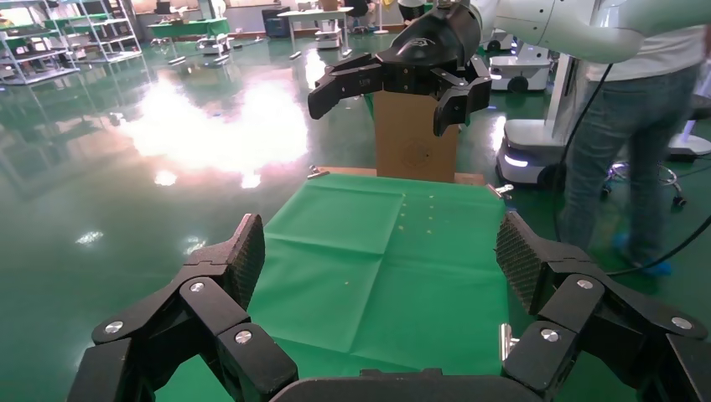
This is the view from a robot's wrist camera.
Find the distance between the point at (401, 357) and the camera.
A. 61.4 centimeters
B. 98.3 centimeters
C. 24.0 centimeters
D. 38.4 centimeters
A
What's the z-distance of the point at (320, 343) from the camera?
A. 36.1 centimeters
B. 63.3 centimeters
B
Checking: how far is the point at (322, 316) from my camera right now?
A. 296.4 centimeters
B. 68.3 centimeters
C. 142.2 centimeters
B
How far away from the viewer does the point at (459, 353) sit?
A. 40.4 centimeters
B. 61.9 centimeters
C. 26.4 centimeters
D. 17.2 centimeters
B
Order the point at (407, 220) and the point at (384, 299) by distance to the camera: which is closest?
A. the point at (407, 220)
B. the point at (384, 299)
B
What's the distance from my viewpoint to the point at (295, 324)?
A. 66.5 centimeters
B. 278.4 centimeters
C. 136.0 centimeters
A
